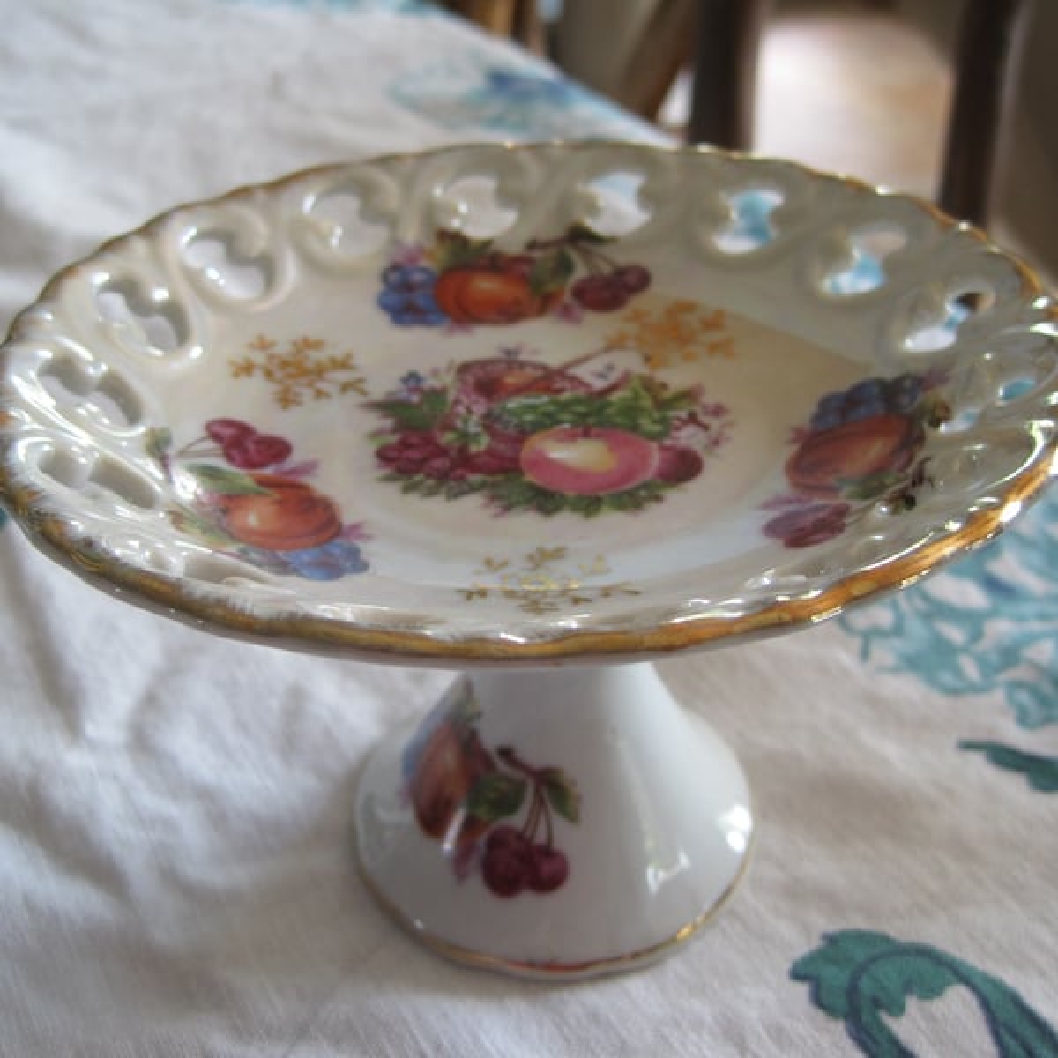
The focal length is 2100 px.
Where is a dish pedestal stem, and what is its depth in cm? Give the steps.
Pixel: (554, 822)
Opposite edges: (357, 829), (748, 812)
Size in the image = sqrt((748 - 357)^2 + (829 - 812)^2) = 391 px
True size: about 6.9 cm
Depth = focal length * true size / size in the image = 2100 * 6.9 / 391 = 37.1 cm
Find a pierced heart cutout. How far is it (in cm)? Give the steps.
Pixel: (145, 314)
Opposite edges: (99, 290), (186, 339)
Size in the image = sqrt((186 - 99)^2 + (339 - 290)^2) = 100 px
True size: about 1.8 cm
Depth = focal length * true size / size in the image = 2100 * 1.8 / 100 = 37.8 cm
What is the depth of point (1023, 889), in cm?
36.6
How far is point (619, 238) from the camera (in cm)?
41.3
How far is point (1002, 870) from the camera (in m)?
0.370
